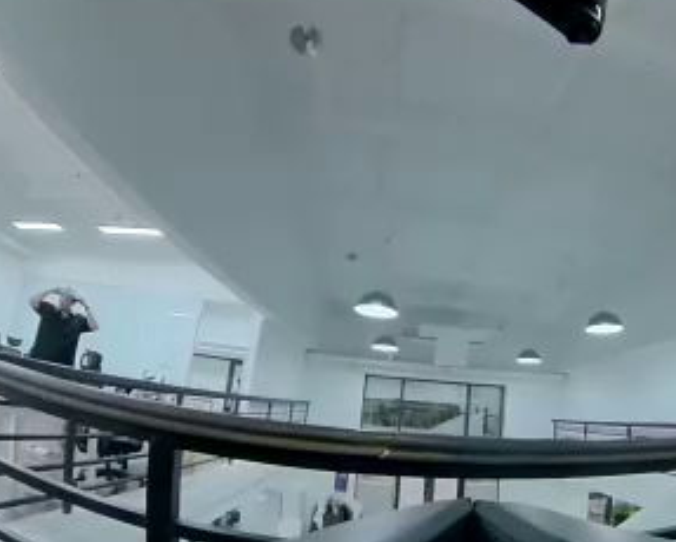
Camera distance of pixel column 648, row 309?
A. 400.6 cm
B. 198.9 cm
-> A
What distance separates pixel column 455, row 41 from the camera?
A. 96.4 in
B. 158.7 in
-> A
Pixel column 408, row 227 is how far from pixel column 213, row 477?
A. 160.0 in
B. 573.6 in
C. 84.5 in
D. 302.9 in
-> A
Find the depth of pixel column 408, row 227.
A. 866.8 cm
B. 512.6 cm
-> B
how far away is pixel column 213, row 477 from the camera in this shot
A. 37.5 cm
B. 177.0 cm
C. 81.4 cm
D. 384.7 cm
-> D
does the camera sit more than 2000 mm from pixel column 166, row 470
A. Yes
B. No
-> B
